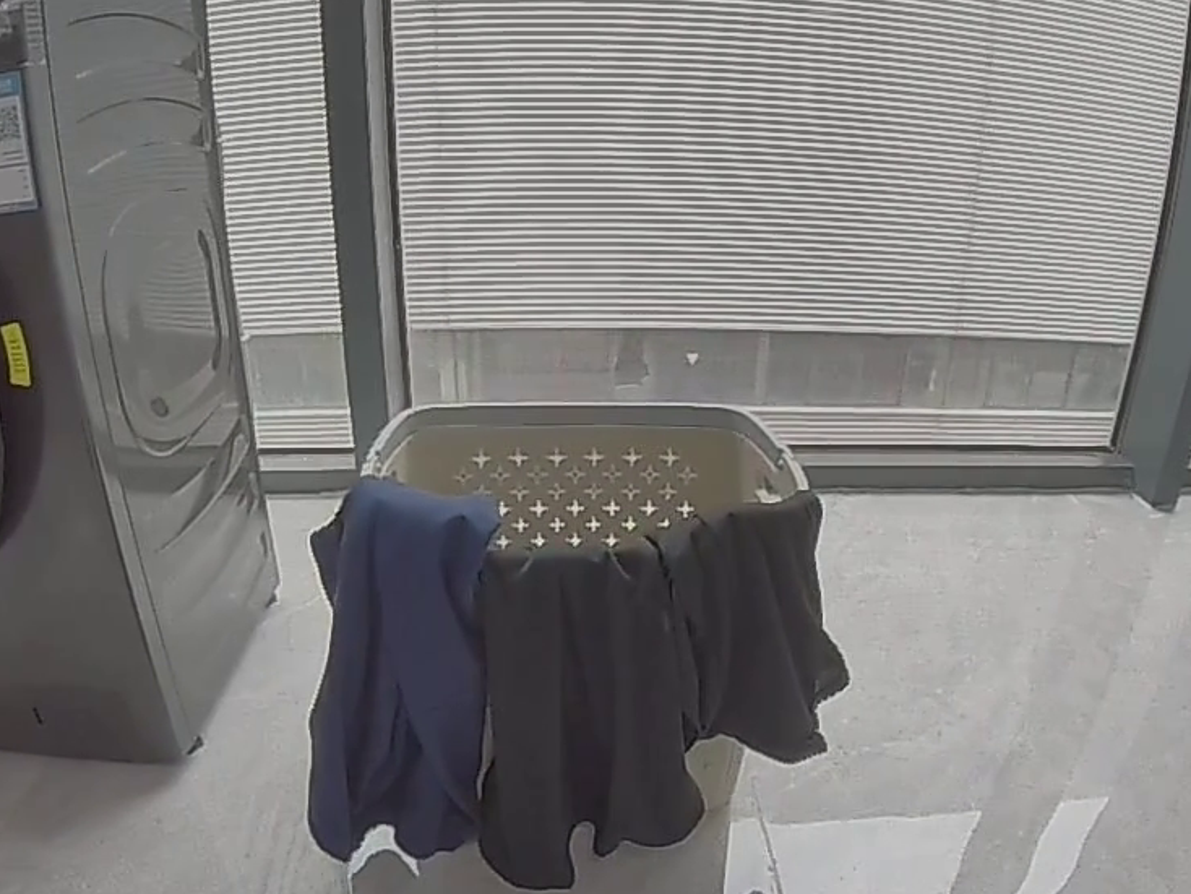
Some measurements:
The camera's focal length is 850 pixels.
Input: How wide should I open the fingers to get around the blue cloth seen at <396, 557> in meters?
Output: About 0.126 metres
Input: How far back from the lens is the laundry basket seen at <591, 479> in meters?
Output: About 0.905 metres
